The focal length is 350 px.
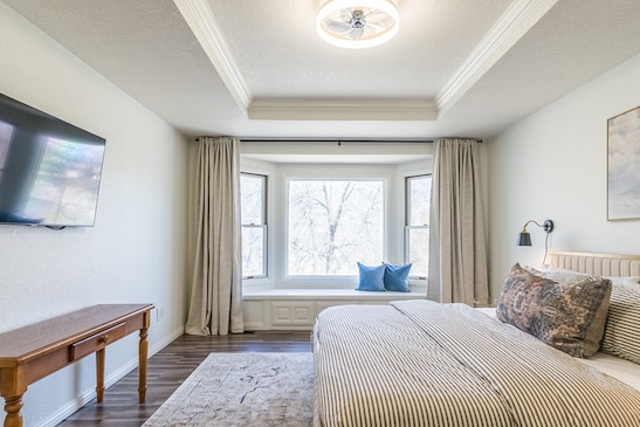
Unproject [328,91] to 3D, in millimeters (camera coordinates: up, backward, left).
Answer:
(1201, -3524, -82)

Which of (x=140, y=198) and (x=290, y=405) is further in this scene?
(x=140, y=198)

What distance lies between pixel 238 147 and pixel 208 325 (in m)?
2.25

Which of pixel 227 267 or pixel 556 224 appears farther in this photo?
pixel 227 267

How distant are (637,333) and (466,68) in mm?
2222

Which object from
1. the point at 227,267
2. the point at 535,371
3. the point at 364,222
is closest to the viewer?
the point at 535,371

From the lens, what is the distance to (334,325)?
7.70ft

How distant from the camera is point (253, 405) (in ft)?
8.03

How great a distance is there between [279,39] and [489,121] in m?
2.45

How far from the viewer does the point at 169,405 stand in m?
2.46

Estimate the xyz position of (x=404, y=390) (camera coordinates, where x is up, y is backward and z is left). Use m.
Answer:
(-0.70, -1.36, -0.33)

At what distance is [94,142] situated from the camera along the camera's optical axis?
2.45 meters

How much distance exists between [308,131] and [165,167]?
166cm

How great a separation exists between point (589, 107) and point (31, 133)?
380 centimetres

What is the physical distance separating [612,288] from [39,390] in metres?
3.46

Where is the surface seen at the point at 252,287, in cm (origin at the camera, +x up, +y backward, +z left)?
(-103, -487, 94)

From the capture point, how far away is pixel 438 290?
4.36m

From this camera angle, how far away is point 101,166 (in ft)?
8.32

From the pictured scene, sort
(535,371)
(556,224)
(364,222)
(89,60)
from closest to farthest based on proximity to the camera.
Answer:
(535,371), (89,60), (556,224), (364,222)

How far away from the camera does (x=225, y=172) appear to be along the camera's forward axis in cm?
443

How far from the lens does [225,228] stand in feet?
14.4

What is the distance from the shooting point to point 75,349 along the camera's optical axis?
1.84m

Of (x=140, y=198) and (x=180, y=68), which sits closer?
(x=180, y=68)
